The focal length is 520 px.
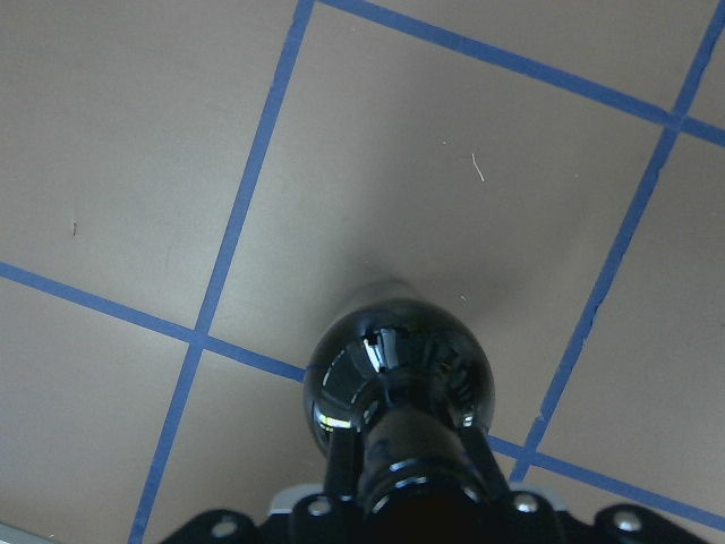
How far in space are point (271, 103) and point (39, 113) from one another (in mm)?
155

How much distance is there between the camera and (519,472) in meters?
0.366

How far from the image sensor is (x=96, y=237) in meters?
0.354

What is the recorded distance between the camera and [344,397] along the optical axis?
181mm

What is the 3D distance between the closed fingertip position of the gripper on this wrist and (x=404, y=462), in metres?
0.050

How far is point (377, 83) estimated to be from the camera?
13.00 inches

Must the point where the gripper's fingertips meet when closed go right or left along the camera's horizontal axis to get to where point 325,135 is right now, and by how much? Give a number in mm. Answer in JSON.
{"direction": "left", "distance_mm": 39}

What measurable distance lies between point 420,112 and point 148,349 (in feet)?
0.802

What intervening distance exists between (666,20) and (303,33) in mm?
222

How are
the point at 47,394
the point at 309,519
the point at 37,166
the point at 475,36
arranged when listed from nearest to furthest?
the point at 309,519, the point at 475,36, the point at 37,166, the point at 47,394

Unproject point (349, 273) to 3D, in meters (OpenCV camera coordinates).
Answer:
(-0.012, 0.002, 0.350)

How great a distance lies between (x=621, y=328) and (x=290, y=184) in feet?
0.781

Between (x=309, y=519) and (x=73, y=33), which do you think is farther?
(x=73, y=33)

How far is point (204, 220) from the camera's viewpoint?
349mm

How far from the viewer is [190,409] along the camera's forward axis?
37.1 centimetres

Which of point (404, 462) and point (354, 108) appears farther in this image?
point (354, 108)

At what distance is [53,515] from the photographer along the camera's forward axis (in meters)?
0.390

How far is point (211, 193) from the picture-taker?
0.346 metres

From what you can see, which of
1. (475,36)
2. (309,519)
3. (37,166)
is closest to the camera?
(309,519)

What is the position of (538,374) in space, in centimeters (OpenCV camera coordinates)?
(11.6, 7.0, 35.5)

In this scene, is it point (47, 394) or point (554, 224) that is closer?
point (554, 224)

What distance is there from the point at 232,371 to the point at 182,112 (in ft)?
0.577

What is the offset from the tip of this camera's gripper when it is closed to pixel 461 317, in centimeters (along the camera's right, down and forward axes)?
(5.1, -2.7, 19.0)

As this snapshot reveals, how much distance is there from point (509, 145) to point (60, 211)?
300 millimetres

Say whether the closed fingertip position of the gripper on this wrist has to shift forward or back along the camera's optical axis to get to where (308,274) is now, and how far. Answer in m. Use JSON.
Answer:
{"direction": "forward", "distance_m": 0.191}

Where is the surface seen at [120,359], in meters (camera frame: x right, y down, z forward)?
(-0.173, 0.062, 0.367)

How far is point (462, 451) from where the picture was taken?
0.132 meters
